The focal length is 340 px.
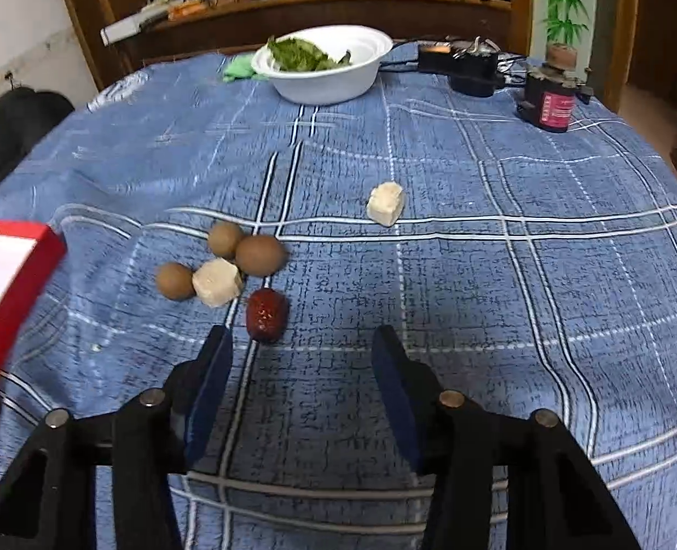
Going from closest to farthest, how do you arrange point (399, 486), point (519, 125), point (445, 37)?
point (399, 486)
point (519, 125)
point (445, 37)

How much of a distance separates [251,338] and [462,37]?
2.158 ft

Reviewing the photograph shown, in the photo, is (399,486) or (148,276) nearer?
(399,486)

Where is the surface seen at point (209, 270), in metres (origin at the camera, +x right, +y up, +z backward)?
(-0.064, 0.002, -0.160)

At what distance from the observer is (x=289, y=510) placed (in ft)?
0.330

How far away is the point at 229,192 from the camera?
20.9cm

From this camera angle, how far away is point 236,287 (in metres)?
0.161

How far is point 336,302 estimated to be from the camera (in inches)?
6.30

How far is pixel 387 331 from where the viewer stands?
113 millimetres

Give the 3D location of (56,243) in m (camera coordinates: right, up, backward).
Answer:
(-0.207, 0.019, -0.184)

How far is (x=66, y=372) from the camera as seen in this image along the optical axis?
12.9 cm

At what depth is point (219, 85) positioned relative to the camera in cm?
36.2

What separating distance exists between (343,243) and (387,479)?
0.121m

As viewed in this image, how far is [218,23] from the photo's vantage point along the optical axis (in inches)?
22.69

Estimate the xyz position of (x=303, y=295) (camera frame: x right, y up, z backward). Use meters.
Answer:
(-0.017, -0.010, -0.163)

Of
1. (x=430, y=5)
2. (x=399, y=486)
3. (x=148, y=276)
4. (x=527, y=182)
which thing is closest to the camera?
(x=399, y=486)

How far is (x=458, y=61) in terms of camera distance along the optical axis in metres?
0.276

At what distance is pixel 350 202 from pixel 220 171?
0.346 feet

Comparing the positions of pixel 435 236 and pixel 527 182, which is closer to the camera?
pixel 435 236

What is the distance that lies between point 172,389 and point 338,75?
27.1 centimetres

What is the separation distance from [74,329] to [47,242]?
0.305ft

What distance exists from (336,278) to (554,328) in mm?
114

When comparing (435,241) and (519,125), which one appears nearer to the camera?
(435,241)
